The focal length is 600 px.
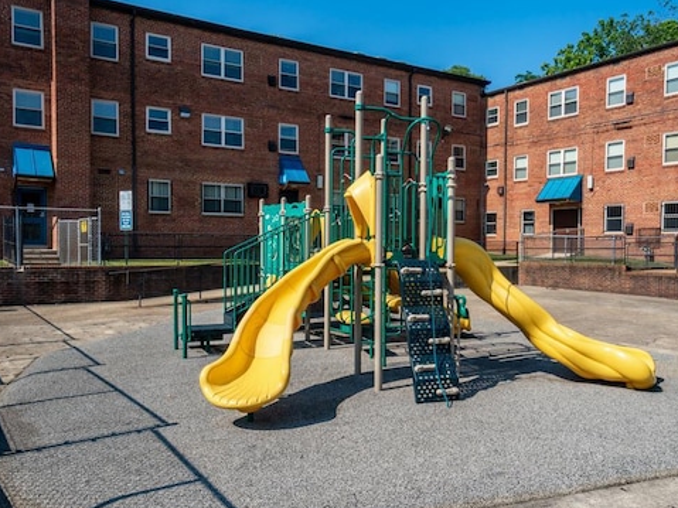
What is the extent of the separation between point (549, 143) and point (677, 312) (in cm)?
1772

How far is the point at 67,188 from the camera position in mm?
24178

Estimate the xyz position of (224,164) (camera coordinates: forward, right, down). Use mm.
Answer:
(28066, -5229, -4087)

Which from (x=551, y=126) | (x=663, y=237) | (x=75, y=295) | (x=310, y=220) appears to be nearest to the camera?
(x=310, y=220)

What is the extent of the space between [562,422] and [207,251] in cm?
2228

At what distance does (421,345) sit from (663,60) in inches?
1032

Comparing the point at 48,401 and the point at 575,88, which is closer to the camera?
the point at 48,401

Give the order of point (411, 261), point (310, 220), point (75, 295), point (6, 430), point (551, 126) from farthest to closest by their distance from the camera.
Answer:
point (551, 126) → point (75, 295) → point (310, 220) → point (411, 261) → point (6, 430)

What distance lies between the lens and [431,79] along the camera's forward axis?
34.0 metres

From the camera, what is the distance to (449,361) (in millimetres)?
7628

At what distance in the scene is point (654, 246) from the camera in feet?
87.3

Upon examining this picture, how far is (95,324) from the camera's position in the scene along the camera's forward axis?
14.3 meters

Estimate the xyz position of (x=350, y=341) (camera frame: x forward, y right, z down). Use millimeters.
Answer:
(12107, 236, 1775)

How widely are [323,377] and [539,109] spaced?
28.4 m

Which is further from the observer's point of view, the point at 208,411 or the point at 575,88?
the point at 575,88

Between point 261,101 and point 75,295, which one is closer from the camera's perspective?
point 75,295

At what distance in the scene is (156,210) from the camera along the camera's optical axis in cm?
2648

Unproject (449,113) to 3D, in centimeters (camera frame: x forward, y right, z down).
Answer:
(3458, 642, -812)

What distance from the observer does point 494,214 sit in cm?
3548

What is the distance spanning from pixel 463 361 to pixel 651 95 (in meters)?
23.7

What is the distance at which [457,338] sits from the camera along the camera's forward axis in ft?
28.6

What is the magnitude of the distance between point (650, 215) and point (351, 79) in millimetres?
16204

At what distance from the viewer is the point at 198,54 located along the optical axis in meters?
27.4
